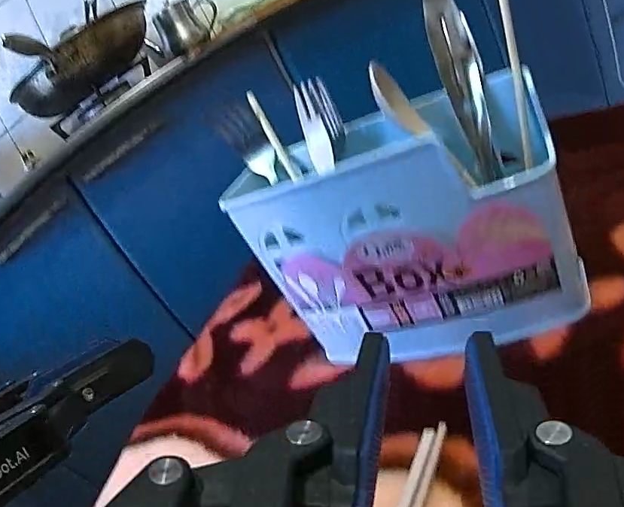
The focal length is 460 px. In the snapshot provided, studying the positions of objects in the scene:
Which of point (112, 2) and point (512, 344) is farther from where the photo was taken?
point (112, 2)

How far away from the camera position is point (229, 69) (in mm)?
685

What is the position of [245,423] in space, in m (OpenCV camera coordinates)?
(-0.053, 0.122, 0.318)

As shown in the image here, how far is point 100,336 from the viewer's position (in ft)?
2.340

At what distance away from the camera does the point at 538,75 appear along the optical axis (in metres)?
0.950

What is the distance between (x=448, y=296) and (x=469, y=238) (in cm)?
4.3

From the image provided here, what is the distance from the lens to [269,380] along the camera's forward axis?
1.143ft

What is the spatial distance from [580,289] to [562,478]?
0.697 feet

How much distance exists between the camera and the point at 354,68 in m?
0.770

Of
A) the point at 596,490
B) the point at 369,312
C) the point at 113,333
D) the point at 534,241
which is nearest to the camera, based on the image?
the point at 596,490

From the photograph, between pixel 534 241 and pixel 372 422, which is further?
pixel 534 241

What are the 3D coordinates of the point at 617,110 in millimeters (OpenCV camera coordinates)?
(312, -150, 386)

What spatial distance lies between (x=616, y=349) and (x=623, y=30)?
4.467 ft

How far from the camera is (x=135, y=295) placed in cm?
72.4

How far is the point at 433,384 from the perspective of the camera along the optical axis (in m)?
0.262

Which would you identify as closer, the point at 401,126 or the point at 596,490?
the point at 596,490

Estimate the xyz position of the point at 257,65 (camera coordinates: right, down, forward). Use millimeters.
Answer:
(-99, -299, 702)

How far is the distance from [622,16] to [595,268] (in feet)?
4.248

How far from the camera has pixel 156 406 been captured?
1.289 feet

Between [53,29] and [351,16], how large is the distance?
2.581 ft

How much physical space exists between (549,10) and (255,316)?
1.021 m

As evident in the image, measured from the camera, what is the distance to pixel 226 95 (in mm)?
695

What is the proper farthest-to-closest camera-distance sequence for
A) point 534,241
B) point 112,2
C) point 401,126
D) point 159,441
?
point 112,2 → point 159,441 → point 401,126 → point 534,241
